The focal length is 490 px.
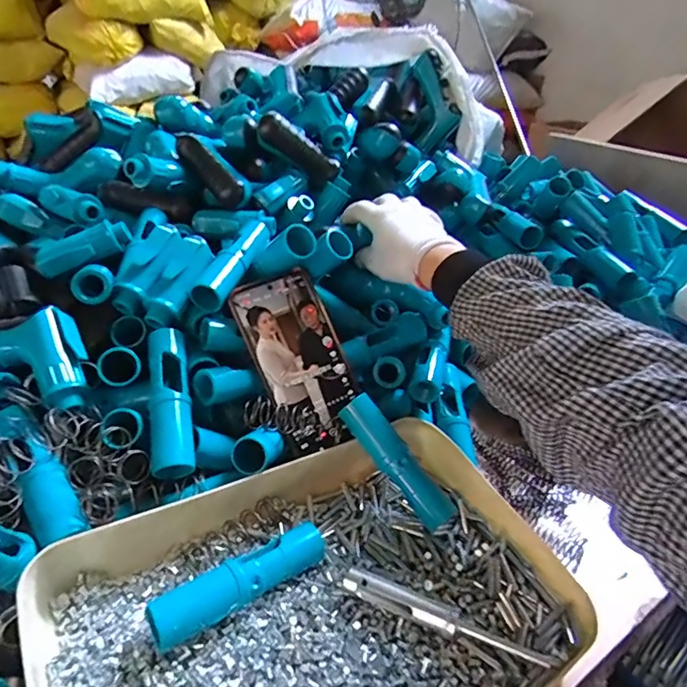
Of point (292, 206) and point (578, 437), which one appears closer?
point (578, 437)

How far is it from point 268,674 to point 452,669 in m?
0.112

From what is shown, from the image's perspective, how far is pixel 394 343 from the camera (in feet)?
1.523

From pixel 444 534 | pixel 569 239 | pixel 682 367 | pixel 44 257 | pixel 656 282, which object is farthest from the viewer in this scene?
pixel 569 239

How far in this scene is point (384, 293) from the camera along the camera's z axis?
0.536m

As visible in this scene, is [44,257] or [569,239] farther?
[569,239]

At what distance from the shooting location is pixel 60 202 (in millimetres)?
518

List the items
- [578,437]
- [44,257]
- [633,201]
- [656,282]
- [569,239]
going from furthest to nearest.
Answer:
[633,201]
[569,239]
[656,282]
[44,257]
[578,437]

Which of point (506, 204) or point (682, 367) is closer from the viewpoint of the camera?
point (682, 367)

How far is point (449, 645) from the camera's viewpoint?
12.17 inches

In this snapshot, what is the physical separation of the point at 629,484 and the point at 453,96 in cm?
63.7

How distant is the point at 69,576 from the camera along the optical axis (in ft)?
1.081

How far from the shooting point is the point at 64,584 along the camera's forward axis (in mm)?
326

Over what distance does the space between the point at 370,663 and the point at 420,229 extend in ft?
1.263

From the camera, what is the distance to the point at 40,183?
577mm

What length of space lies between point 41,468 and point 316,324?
234mm

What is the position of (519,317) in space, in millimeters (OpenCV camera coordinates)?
(124, -18, 343)

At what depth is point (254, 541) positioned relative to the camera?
38.0cm

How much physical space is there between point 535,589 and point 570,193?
492 mm

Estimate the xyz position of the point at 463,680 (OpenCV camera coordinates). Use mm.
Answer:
(72, 202, 293)

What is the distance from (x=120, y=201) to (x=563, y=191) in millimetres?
540

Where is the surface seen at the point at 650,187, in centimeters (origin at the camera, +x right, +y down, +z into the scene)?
(48.8, -24.8, 77.3)

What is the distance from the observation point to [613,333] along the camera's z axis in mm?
295
